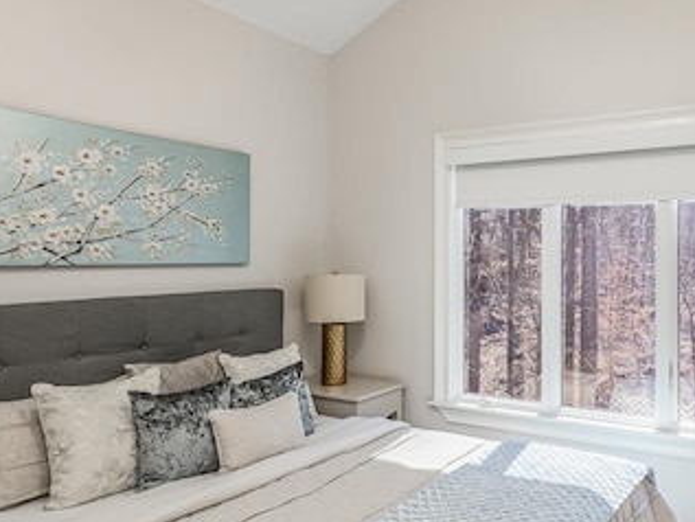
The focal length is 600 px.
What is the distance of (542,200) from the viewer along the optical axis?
9.57 feet

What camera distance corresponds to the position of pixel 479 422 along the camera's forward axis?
319cm

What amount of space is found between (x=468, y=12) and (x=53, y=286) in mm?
2327

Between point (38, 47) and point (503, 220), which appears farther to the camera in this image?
point (503, 220)

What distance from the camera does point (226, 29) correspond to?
3276mm

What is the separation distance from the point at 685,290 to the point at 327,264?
210 cm

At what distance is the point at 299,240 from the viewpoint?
12.0 ft

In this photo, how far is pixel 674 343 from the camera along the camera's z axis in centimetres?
257

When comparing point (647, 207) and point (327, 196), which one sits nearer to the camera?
point (647, 207)

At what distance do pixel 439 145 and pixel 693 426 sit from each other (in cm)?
193

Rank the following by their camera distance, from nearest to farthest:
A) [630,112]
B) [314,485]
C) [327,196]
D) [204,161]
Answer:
1. [314,485]
2. [630,112]
3. [204,161]
4. [327,196]

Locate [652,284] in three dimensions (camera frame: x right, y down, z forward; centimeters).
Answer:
(145, 11, 264)

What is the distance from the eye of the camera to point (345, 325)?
3.66 metres

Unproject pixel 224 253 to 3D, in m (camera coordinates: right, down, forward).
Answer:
(-0.57, -0.04, 3.26)

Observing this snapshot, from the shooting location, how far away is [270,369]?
107 inches

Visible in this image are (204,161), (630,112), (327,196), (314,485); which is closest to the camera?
(314,485)

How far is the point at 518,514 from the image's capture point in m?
1.76

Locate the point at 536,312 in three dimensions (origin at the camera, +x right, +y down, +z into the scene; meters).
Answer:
(1.01, 0.27, 3.07)

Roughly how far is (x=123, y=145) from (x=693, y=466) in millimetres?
2878

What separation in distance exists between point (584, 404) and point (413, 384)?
3.22ft

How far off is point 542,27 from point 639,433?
2.05m

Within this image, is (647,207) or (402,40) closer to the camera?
(647,207)

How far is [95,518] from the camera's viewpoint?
6.55 feet
